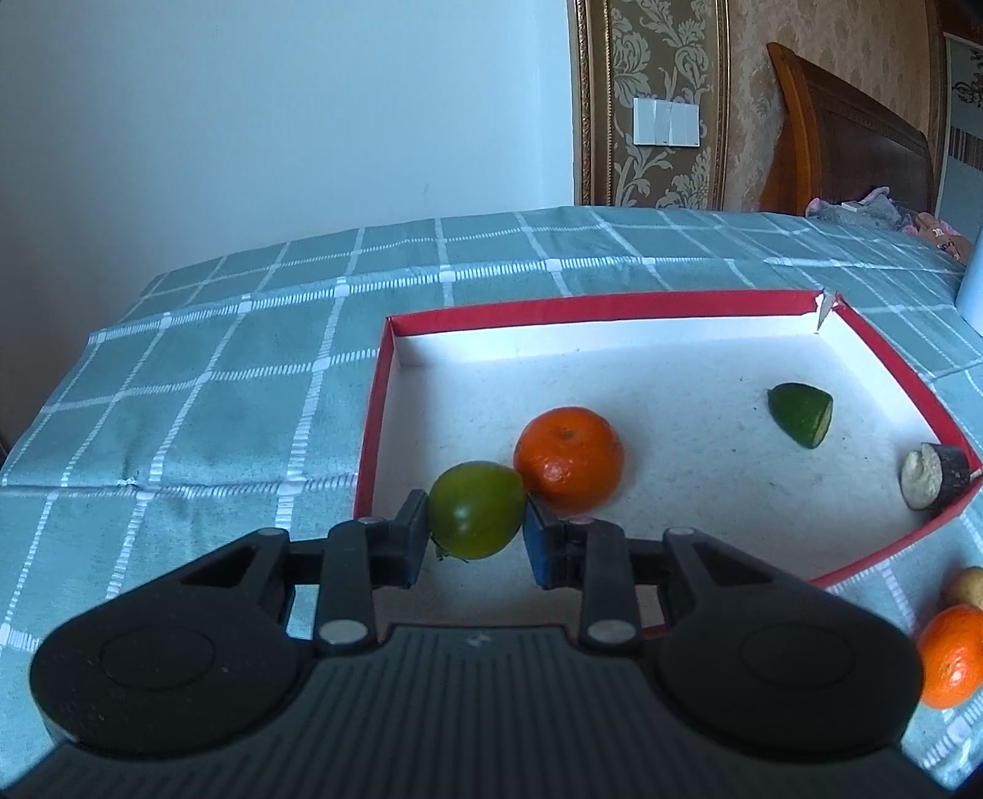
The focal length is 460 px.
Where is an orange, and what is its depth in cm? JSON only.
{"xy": [568, 459], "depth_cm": 16.8}
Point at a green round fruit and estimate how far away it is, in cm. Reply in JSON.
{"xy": [476, 509], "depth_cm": 13.2}
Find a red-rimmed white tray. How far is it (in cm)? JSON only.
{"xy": [681, 370], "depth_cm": 25.5}
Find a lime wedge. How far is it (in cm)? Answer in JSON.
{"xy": [800, 409], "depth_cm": 19.4}
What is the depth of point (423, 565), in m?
0.17
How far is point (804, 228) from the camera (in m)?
0.50
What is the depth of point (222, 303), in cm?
36.9
